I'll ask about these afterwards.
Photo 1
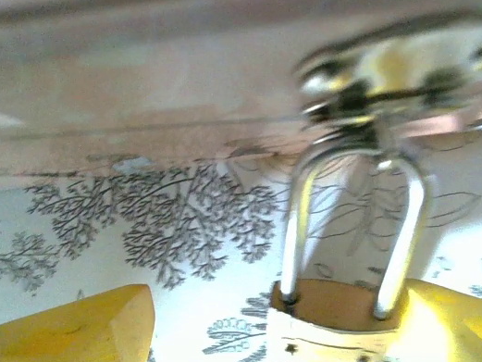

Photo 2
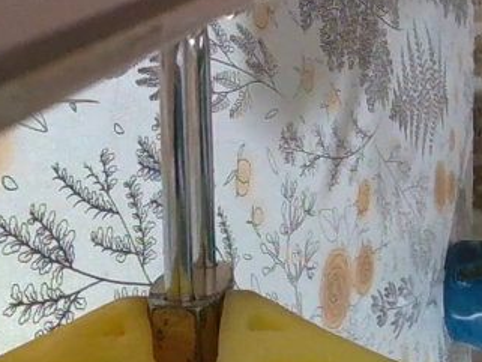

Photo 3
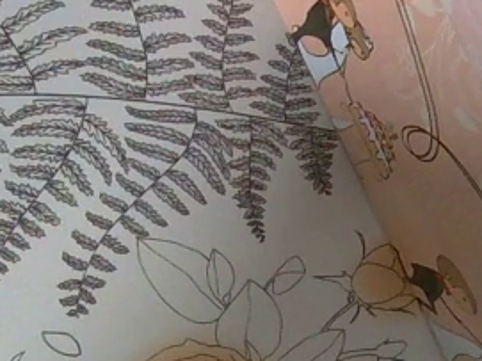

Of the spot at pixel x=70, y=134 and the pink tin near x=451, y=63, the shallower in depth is the pink tin near x=451, y=63.
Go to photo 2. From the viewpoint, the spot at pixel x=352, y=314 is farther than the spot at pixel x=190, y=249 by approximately 23.0 centimeters.
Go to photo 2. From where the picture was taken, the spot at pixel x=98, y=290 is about 15.3 centimeters away.
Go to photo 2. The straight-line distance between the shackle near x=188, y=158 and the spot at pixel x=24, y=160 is 6.2 centimeters.
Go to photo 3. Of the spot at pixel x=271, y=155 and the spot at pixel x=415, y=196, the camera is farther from the spot at pixel x=271, y=155.
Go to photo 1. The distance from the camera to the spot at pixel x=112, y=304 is 8.2 centimeters.
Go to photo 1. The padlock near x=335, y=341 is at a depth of 9.2 centimeters.
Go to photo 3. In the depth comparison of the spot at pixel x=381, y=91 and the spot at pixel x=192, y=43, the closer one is the spot at pixel x=381, y=91.
